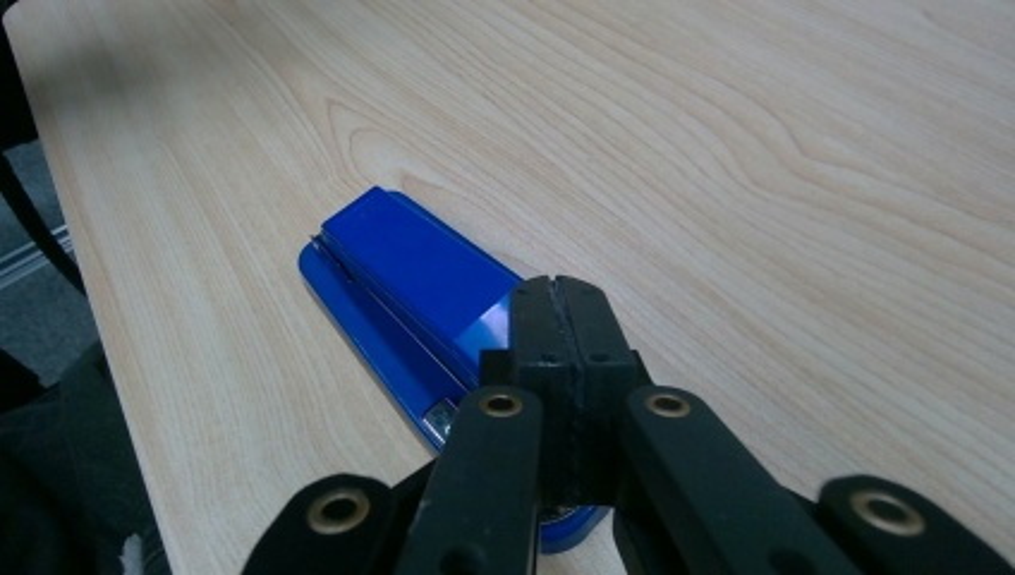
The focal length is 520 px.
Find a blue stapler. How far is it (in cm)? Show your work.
Position in the image: (410, 286)
Edges: (364, 359), (454, 232)
Size in pixels = sqrt((454 - 364)**2 + (359 - 232)**2) = 156 px
Actual size ~ 5.0 cm
Distance from the camera = focal length * actual size / size in pixels = 520 * 5.0 / 156 = 16.7 cm
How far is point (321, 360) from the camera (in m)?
0.175
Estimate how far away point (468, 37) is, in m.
0.269
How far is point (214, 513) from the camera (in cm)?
15.2
